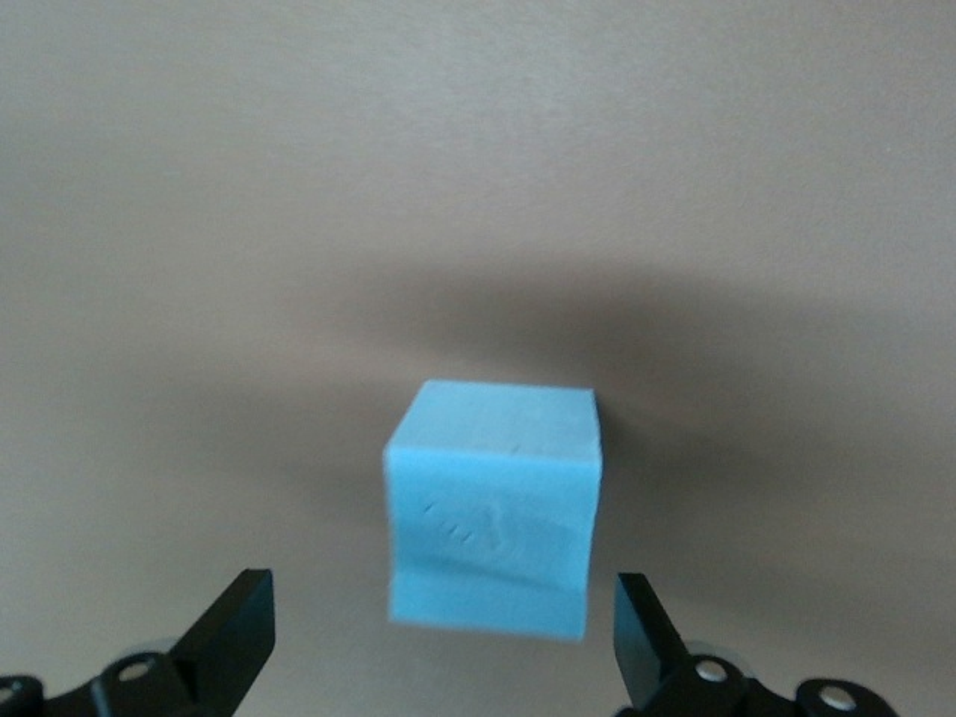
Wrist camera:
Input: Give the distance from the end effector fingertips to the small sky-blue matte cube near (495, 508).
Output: 2.9 cm
